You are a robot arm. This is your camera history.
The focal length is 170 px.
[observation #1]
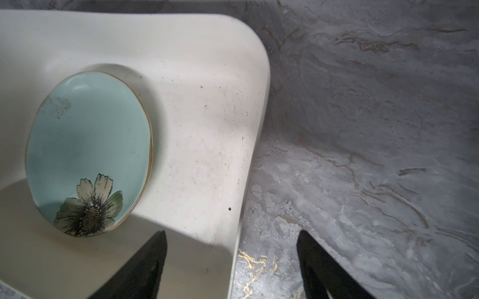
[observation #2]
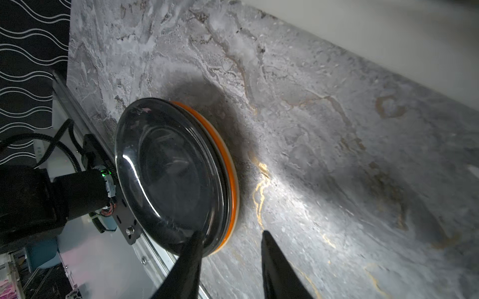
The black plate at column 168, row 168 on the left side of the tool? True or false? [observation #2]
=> true
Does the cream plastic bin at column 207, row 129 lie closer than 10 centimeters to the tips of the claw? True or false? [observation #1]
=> false
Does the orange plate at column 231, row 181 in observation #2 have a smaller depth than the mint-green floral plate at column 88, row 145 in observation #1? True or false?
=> true
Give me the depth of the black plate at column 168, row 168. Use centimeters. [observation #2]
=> ~17.1 centimeters
